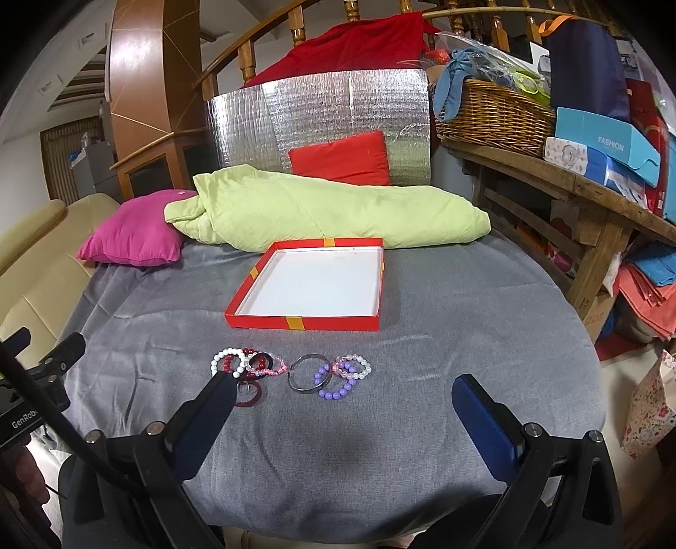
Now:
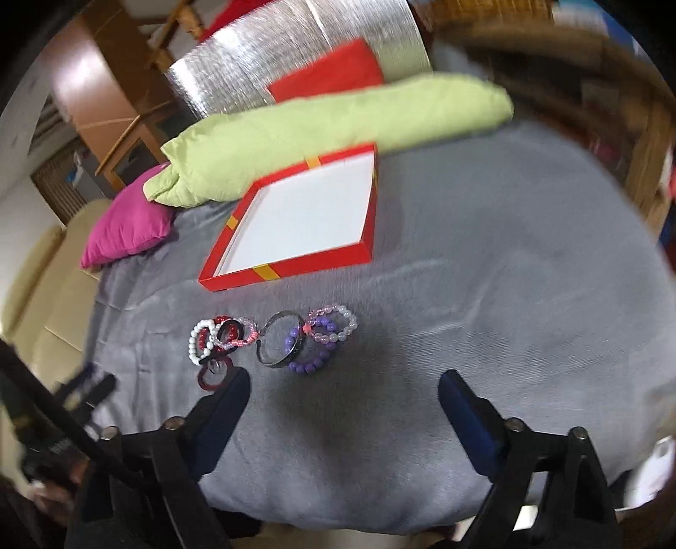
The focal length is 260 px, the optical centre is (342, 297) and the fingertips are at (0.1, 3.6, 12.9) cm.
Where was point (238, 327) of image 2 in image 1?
[268, 360]
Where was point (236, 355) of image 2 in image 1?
[265, 381]
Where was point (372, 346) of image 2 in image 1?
[381, 385]
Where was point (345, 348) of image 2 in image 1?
[361, 384]
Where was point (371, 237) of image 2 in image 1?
[379, 314]
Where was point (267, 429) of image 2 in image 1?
[296, 439]
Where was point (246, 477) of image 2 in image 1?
[267, 480]
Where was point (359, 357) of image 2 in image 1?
[372, 390]
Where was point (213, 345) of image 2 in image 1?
[243, 370]
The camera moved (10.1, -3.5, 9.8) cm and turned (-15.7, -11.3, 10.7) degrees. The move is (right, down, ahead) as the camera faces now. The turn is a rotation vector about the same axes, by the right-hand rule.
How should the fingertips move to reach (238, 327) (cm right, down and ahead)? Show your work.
Same point in image 1: (268, 360)
Lens distortion: small
Corrected for the turn = (268, 360) rotated by (15.7, 11.3, -10.7) degrees = (328, 294)
Disparity in x = 328 - 238 = 90 px
Pixels from centre = 328 - 342 = -14 px
Depth = (focal length * move right - pixels from centre * move ahead) / disparity = (260 * 10.1 - (-14) * 9.8) / 90 = (2626 - (-137.2)) / 90 = 2763.2 / 90 = 30.7 cm
Right of the camera: about -13.1 cm
Down from the camera: about 3.8 cm
Offset = (right, down, depth) - fingertips = (-13.1, 3.8, 30.7) - (0.1, 3.6, 12.9) = (-13.2, 0.2, 17.8) cm
Between the fingers? no
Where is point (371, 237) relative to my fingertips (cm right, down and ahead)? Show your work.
Same point in image 1: (379, 314)
Lens distortion: small
Corrected for the turn = (379, 314) rotated by (15.7, 11.3, -10.7) degrees = (431, 228)
Disparity in x = 431 - 371 = 60 px
Pixels from centre = 431 - 342 = 89 px
Depth = (focal length * move right - pixels from centre * move ahead) / disparity = (260 * 10.1 - 89 * 9.8) / 60 = (2626 - 872.2) / 60 = 1753.8 / 60 = 29.2 cm
Right of the camera = (x - centre x) * depth / focal length = (371 - 342) * 29.2 / 260 = 3.3 cm
Down from the camera = (y - centre y) * depth / focal length = (237 - 297) * 29.2 / 260 = -6.7 cm
Offset = (right, down, depth) - fingertips = (3.3, -6.7, 29.2) - (0.1, 3.6, 12.9) = (3.2, -10.3, 16.3) cm
Between the fingers? no
